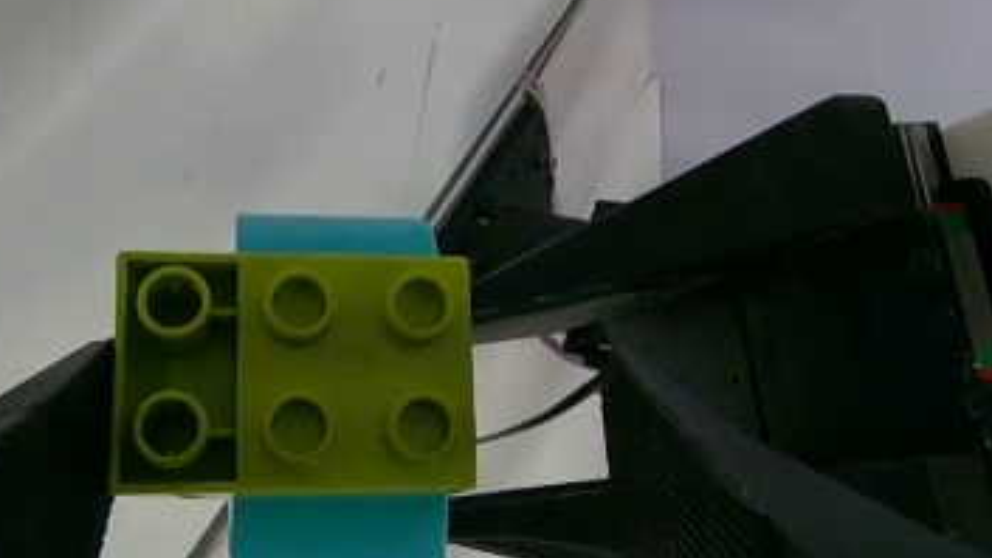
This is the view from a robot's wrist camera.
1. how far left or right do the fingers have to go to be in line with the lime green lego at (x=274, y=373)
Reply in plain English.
10 mm left.
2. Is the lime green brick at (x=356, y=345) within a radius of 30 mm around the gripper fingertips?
yes
